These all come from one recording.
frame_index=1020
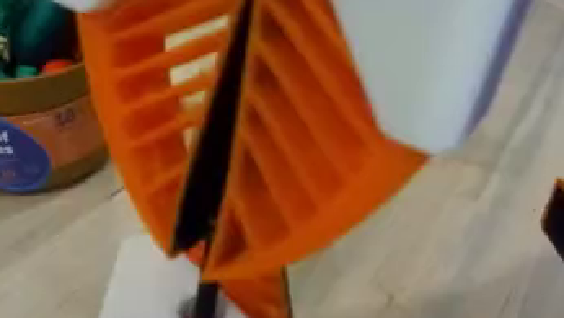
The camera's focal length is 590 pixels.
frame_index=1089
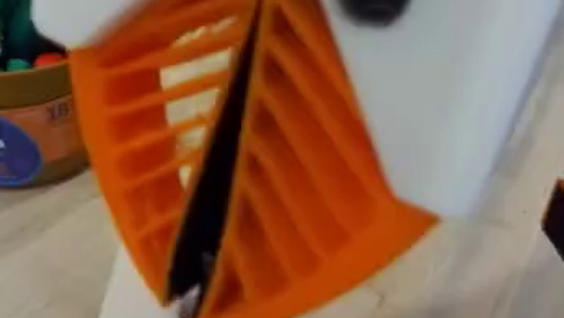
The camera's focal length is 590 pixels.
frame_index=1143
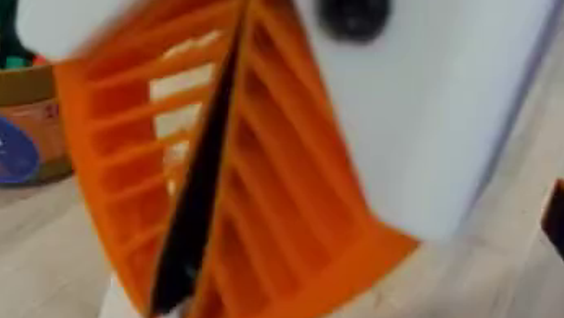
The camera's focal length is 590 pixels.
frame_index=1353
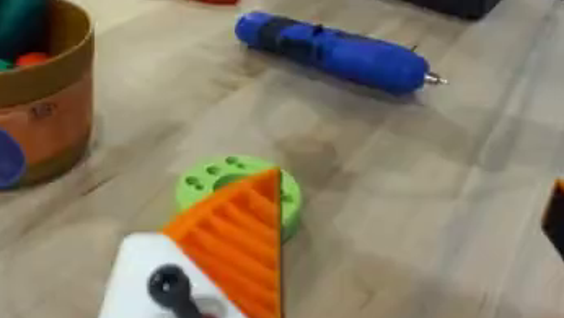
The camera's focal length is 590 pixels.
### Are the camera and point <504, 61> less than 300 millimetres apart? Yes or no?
no

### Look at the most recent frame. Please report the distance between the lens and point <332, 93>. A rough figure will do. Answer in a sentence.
It's 585 millimetres away.

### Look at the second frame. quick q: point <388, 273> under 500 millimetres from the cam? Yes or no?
yes

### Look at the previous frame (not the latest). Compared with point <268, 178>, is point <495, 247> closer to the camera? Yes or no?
no

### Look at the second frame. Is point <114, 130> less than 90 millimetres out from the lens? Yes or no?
no

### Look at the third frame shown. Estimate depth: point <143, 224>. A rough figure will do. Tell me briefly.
Looks like 145 millimetres.

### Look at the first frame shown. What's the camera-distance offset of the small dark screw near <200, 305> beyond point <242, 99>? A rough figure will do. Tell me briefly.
28 millimetres farther.

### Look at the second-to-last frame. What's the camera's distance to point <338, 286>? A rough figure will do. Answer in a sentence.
It's about 122 millimetres away.

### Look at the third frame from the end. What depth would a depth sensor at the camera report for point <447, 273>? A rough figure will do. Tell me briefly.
About 400 millimetres.

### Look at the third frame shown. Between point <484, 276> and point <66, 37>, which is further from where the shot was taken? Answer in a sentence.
Point <484, 276> is farther.

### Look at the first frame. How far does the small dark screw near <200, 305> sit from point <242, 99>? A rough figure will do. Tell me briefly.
Around 60 millimetres.

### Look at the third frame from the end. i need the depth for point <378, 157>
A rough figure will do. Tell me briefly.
About 104 millimetres.

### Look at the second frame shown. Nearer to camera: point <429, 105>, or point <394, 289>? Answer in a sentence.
It's point <429, 105>.

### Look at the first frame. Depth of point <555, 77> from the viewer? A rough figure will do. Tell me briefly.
Roughly 657 millimetres from the viewpoint.

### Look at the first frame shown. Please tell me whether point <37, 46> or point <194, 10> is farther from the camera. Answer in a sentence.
I think point <37, 46>.

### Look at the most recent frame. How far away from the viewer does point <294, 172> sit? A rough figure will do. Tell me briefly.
About 473 millimetres from the camera.

